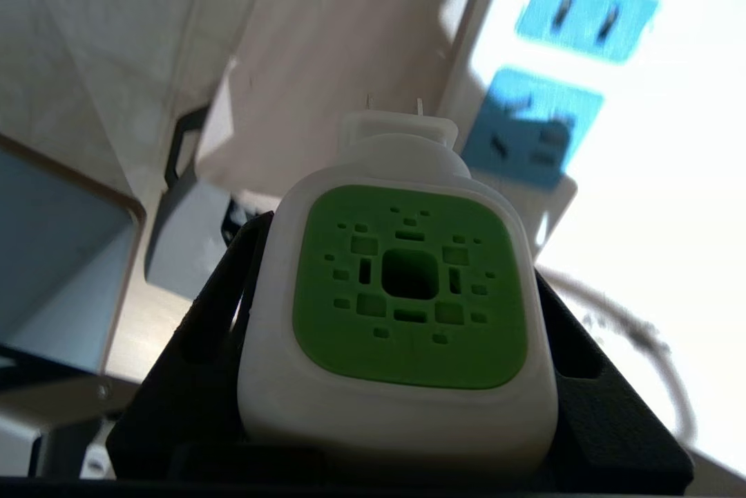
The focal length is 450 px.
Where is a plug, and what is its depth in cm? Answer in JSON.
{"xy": [594, 26], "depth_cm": 17.5}
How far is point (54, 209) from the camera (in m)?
1.150
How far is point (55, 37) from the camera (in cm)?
107.6
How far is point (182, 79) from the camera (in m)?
1.060
